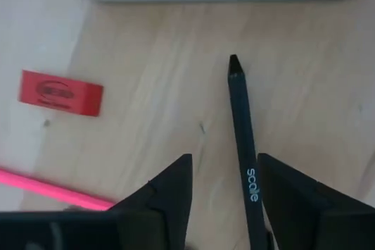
Any idea how wide the small red block eraser seen at (61,93) is? Give it in centimeters. Reply in plain English. -> The small red block eraser seen at (61,93): about 2.0 cm.
What distance separates the pen seen at (245,147) from the camera? Give it in centimeters. Reply in plain English. -> The pen seen at (245,147) sits about 12.7 cm away.
What's the span of the small red block eraser seen at (61,93) along its longest direction? Give it in centimeters. Reply in plain English. -> close to 5.2 cm
Depth estimate for the thin pink-red pencil seen at (42,186), please. Give it in centimeters. Reply in plain English. -> That's 14.5 cm.
